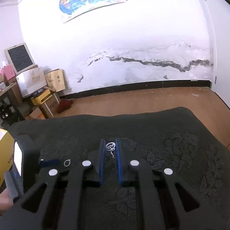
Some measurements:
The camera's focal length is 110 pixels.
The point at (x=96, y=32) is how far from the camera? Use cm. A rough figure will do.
106 cm
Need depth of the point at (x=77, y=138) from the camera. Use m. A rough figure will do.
0.32 m
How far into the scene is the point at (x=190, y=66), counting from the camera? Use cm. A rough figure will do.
108 cm
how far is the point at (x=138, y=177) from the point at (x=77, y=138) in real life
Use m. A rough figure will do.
0.29 m
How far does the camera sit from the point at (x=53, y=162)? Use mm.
234 mm
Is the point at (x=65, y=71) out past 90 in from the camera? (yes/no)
no
